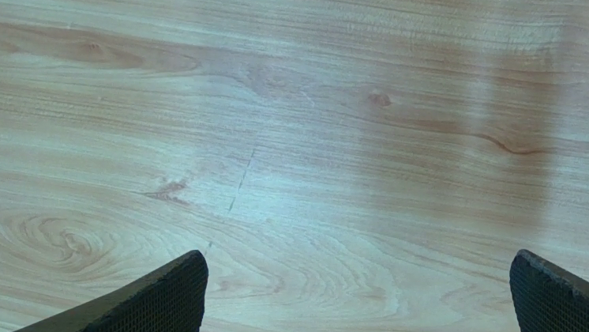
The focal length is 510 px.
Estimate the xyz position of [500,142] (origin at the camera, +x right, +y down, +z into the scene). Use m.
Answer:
(0.085, -0.010, 0.203)

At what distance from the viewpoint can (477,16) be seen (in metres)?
0.196

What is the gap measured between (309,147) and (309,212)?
0.099 feet

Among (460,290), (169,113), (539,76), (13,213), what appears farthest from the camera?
(13,213)

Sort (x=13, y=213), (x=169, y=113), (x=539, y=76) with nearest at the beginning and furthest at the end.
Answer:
(x=539, y=76) → (x=169, y=113) → (x=13, y=213)

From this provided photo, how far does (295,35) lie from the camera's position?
220 millimetres

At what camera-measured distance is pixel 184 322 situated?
134mm

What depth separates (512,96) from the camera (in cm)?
19.7

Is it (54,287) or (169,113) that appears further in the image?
(54,287)

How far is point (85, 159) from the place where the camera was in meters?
0.265

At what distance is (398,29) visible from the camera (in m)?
0.206

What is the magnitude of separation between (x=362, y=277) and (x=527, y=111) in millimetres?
104

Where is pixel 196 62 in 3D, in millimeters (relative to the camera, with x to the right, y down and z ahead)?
(-42, -45, 236)

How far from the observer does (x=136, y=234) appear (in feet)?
0.875

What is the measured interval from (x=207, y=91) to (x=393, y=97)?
0.275 ft

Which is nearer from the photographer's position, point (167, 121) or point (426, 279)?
point (426, 279)

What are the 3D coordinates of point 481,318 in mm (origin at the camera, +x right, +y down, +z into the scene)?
(86, 70, 221)

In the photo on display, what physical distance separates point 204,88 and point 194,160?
0.034 metres

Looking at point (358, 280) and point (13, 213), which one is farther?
point (13, 213)

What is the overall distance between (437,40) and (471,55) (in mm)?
15

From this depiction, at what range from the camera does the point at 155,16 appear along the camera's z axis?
23.7cm

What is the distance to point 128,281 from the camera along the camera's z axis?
0.902 feet

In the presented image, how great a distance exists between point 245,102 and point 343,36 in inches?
2.05
